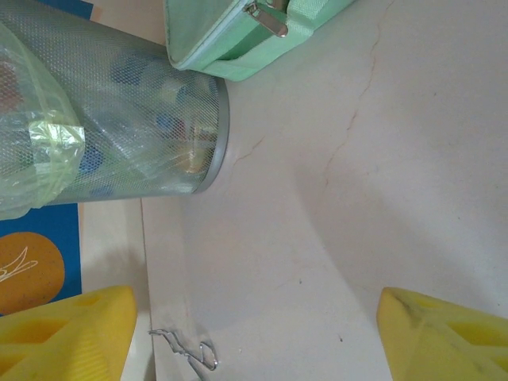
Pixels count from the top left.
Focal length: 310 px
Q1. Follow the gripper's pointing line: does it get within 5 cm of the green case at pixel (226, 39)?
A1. no

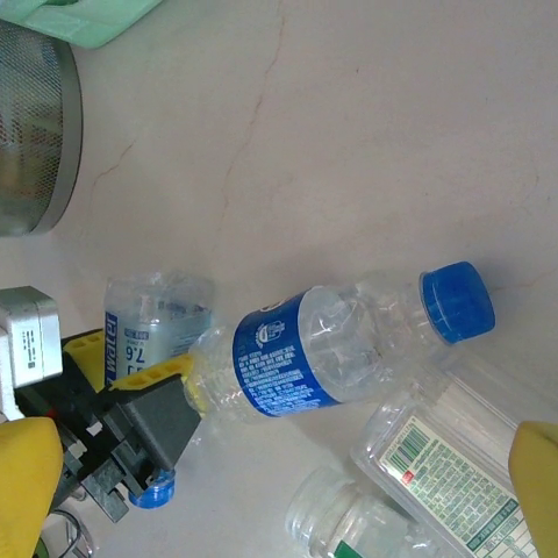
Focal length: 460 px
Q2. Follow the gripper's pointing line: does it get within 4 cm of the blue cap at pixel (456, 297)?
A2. no

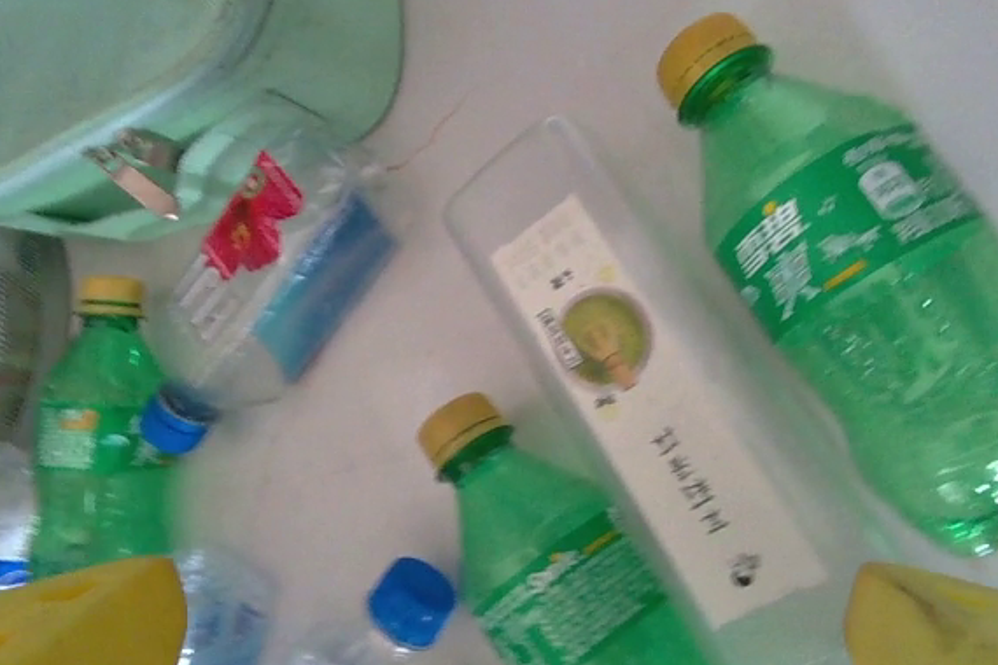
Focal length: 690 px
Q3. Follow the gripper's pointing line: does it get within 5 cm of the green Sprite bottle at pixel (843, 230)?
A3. no

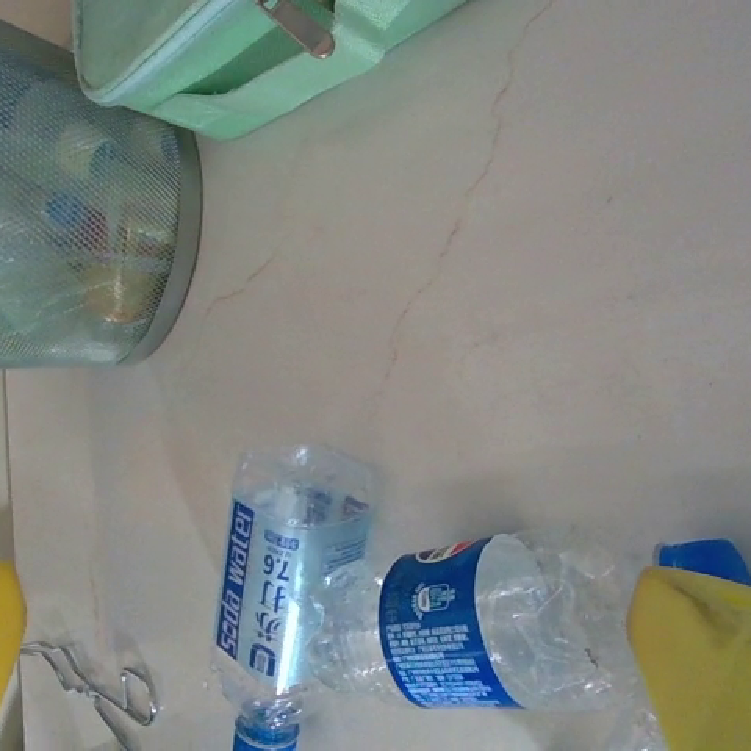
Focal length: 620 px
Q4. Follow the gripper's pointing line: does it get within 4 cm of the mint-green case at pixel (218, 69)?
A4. no

